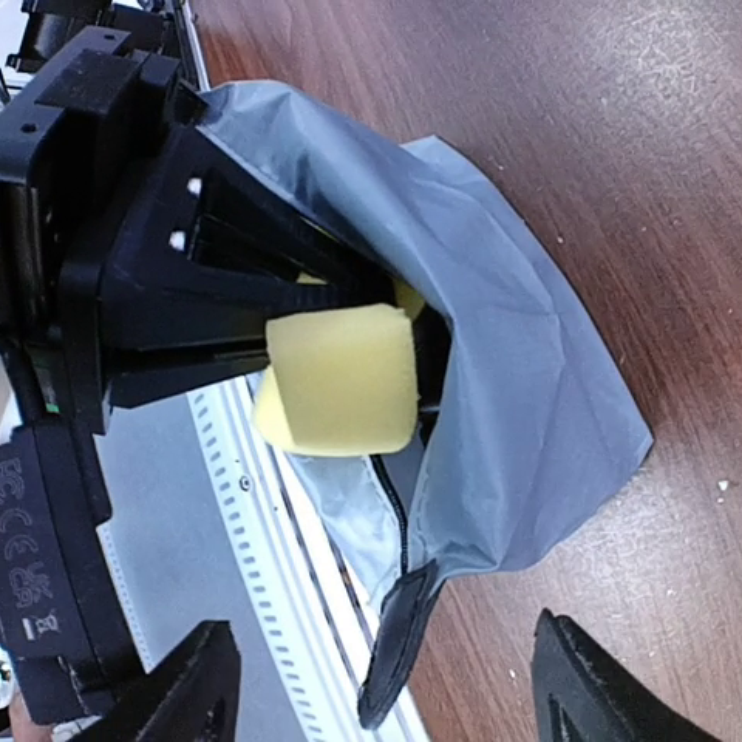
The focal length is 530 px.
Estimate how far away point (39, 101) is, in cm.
7.6
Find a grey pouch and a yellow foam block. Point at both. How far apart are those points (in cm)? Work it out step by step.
Grey pouch: pixel (496, 509), depth ≈ 10.5 cm
Yellow foam block: pixel (339, 390), depth ≈ 11.6 cm
Gap across the image ≈ 4.1 cm
Depth gap = 11.6 - 10.5 = 1.1 cm
Straight-line distance = sqrt(gap across the image^2 + depth gap^2) = sqrt(4.1^2 + 1.1^2) = 4.2 cm
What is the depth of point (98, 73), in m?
0.087
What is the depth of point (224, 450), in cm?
35.0
